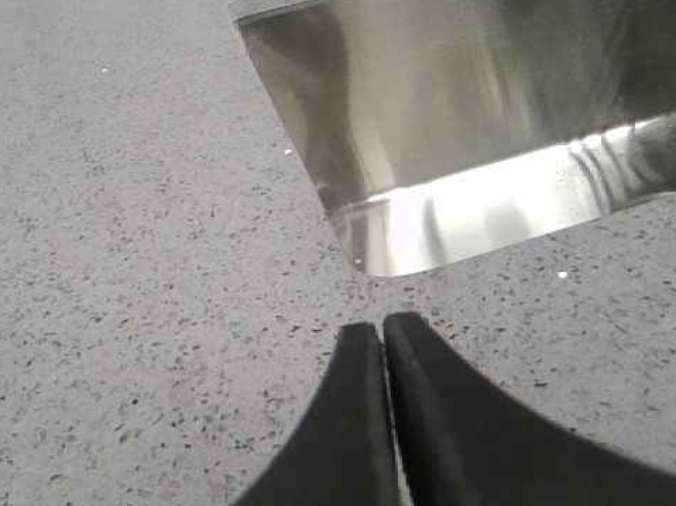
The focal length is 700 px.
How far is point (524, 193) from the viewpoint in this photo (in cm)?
61.2

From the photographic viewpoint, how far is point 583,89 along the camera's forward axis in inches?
24.50

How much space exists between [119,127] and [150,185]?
2.75 inches

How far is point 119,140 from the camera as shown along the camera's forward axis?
1.132ft

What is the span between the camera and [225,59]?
41.1cm

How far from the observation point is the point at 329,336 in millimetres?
217

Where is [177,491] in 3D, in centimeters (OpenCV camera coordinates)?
(-4.1, 6.1, 18.2)

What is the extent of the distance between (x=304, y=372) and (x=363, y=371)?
0.105m

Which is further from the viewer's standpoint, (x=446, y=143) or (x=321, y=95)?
(x=446, y=143)

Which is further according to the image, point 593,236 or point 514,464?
point 593,236

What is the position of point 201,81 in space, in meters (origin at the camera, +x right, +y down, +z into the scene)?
(-0.078, -0.098, 0.391)

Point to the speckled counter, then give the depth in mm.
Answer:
(103, 278), 257 mm

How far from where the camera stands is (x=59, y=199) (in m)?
0.308

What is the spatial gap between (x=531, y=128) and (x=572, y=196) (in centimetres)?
7.6

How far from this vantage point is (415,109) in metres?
0.590

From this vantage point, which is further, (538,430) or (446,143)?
(446,143)

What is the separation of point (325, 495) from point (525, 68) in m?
0.581

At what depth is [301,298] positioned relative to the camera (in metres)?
0.233
